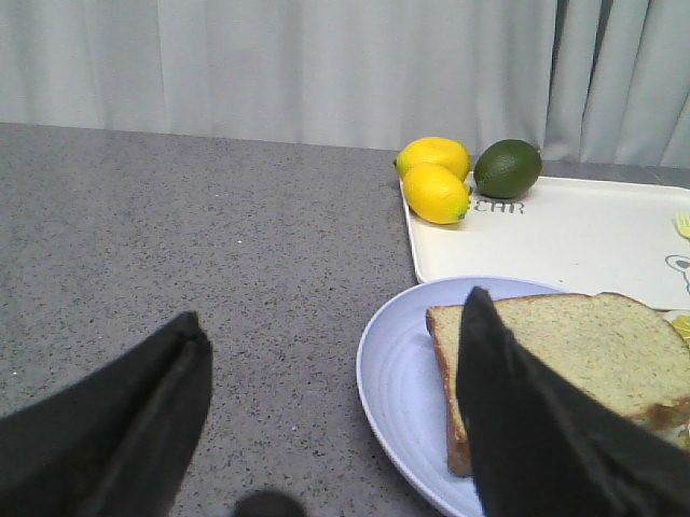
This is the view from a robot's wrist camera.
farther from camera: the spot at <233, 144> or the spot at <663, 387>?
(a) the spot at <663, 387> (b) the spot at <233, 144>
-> (b)
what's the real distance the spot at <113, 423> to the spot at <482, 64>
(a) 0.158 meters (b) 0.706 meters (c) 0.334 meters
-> (b)
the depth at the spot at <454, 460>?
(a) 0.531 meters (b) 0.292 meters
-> (b)
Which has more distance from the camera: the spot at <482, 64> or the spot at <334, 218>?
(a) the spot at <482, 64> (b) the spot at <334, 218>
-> (a)
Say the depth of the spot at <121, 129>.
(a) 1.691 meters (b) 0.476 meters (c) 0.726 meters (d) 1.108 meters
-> (c)
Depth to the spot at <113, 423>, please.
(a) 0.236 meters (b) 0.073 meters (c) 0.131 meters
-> (b)
